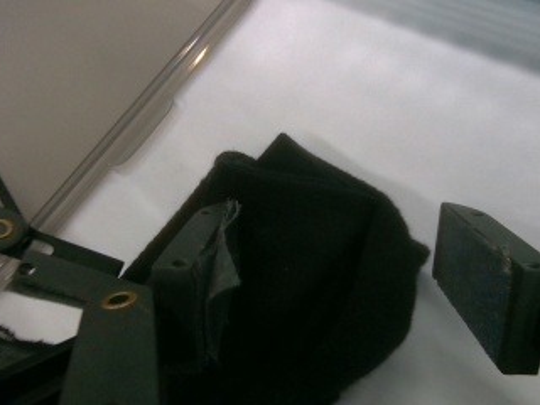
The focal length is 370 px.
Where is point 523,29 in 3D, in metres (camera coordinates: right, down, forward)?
(0.101, -0.069, 0.137)

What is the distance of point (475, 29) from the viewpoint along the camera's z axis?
144 millimetres

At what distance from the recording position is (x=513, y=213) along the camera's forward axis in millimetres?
115

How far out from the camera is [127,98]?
19.7 centimetres

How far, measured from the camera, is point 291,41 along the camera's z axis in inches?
6.87

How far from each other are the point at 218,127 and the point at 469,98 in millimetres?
106

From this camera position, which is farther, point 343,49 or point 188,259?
point 343,49

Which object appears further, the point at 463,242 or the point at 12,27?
the point at 12,27

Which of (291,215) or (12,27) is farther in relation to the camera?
(12,27)

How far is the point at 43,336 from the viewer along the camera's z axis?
6.35 inches

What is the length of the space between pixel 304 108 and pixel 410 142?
0.157 ft

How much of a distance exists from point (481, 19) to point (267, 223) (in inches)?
5.16

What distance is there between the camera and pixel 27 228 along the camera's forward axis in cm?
10.0

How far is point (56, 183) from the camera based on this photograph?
0.626ft

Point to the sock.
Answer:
(309, 253)

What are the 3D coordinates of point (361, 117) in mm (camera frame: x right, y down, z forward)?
(38, -35, 148)

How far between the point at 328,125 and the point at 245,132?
0.037 meters

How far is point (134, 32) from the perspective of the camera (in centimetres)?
21.4
